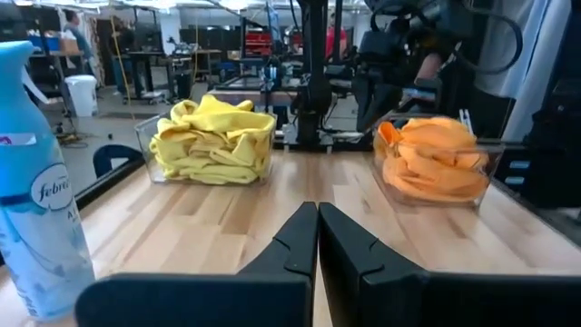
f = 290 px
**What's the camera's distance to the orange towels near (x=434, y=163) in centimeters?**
47.6 centimeters

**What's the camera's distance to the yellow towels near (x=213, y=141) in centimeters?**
53.9 centimeters

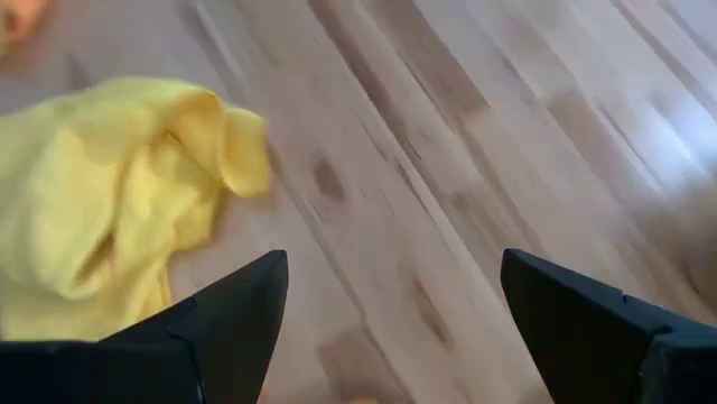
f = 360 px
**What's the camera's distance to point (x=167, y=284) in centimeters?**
24.7 centimeters

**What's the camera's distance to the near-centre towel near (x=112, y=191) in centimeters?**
22.9 centimeters

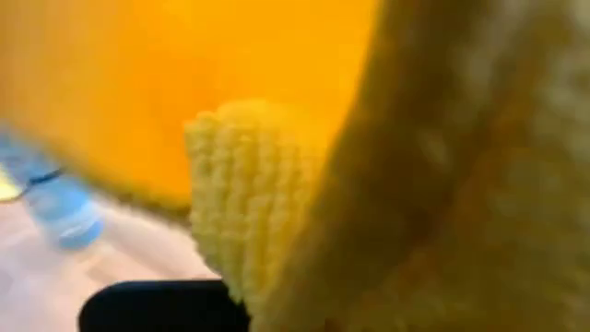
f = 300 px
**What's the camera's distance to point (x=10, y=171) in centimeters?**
29.6 centimeters

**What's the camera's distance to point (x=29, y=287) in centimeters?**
35.1 centimeters

